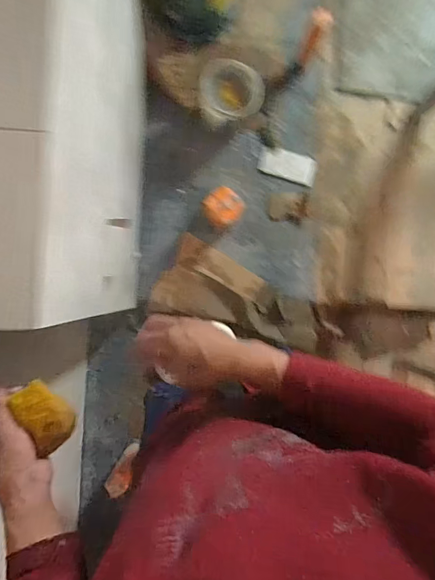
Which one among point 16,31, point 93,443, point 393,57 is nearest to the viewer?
point 16,31

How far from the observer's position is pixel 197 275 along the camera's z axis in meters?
1.345

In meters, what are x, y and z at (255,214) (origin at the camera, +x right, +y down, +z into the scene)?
(0.140, -0.276, 1.399)

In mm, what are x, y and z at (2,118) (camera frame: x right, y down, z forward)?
(-269, -216, 487)

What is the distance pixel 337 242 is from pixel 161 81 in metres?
0.869

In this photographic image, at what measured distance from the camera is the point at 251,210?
1392mm

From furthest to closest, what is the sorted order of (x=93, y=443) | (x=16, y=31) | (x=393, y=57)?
(x=393, y=57)
(x=93, y=443)
(x=16, y=31)

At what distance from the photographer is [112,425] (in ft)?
4.476

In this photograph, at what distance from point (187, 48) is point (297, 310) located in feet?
3.331

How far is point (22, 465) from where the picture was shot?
0.437 m

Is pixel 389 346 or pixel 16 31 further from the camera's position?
pixel 389 346

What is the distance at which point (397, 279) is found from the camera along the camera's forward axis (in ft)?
4.740

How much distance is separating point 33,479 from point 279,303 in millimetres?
1043

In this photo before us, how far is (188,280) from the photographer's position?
1346mm

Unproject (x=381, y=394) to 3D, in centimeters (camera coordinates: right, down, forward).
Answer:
(16.3, 10.2, 39.2)

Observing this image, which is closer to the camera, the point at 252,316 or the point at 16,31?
the point at 16,31

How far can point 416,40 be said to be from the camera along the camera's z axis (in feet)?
4.964

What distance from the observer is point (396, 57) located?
58.15 inches

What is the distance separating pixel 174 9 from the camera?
1239mm

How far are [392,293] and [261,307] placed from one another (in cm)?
50.3

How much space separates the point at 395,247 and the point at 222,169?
0.715 metres

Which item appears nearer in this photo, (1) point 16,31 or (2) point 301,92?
(1) point 16,31

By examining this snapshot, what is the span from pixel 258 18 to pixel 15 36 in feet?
4.651
